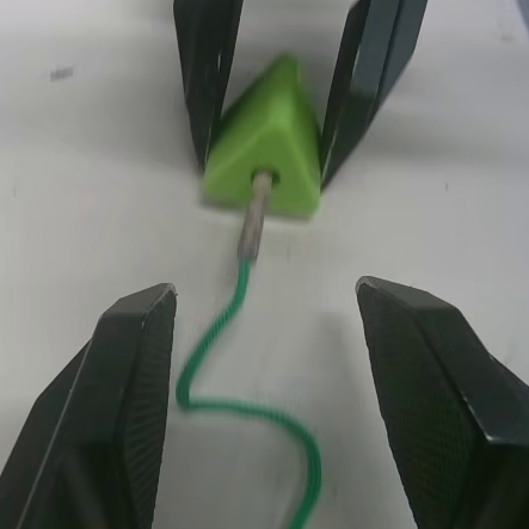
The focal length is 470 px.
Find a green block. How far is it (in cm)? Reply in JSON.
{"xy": [269, 131], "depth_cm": 10.8}
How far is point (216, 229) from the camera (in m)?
0.121
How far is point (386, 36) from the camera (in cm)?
10.6
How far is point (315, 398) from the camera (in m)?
0.100
